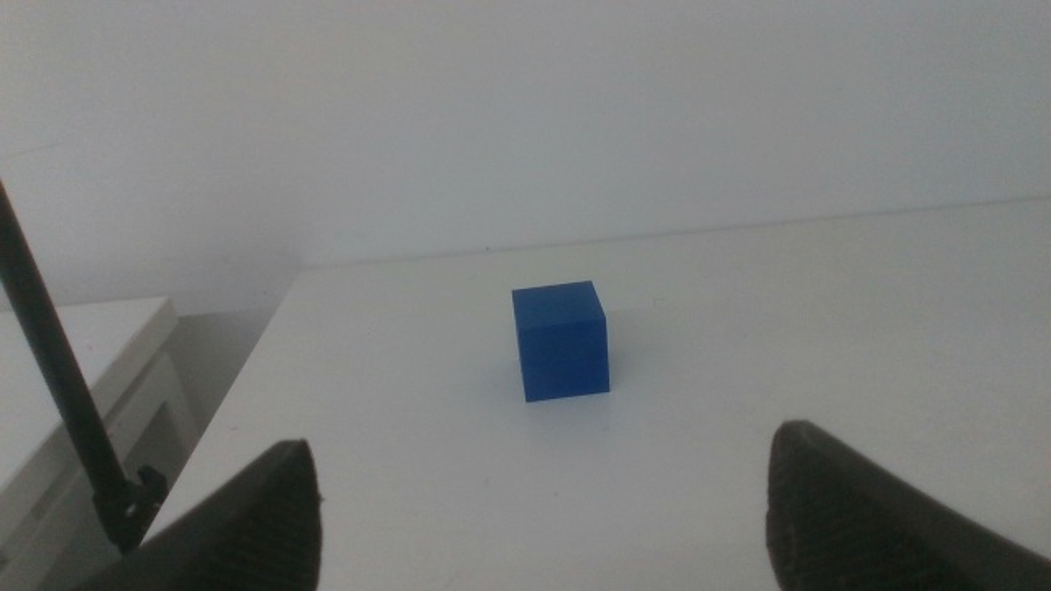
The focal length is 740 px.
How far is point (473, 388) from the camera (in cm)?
46.5
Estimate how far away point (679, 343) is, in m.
0.49
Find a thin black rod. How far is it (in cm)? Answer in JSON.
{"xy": [30, 302], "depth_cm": 38.7}
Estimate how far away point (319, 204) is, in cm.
62.0
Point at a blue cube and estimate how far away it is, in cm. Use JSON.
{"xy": [560, 317], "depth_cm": 41.8}
